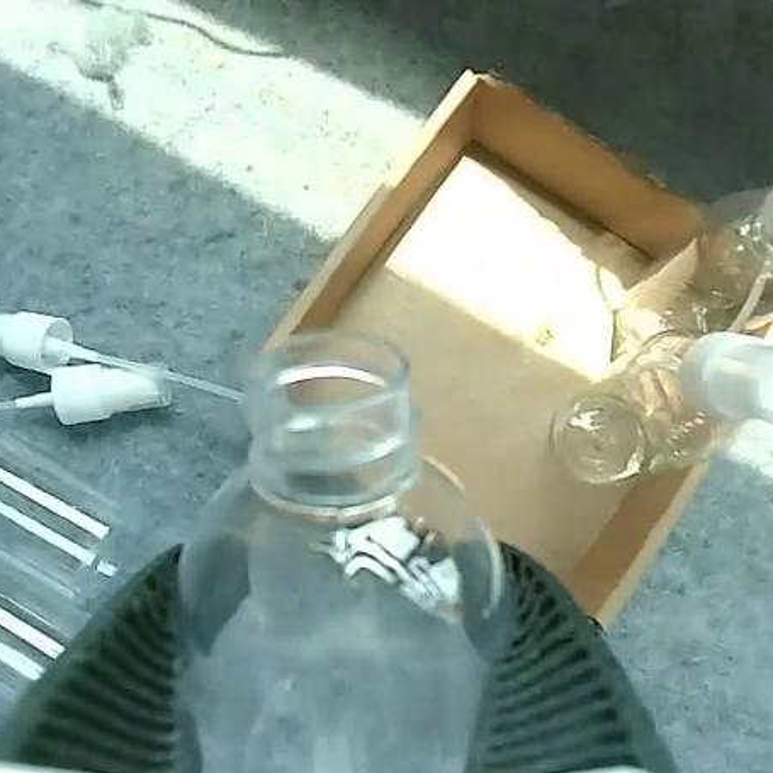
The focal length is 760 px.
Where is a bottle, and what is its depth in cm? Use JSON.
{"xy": [344, 573], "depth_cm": 9.7}
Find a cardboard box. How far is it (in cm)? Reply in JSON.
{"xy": [490, 255], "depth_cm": 32.6}
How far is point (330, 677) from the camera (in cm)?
9.8
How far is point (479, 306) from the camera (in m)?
0.322
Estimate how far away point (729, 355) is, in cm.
19.1
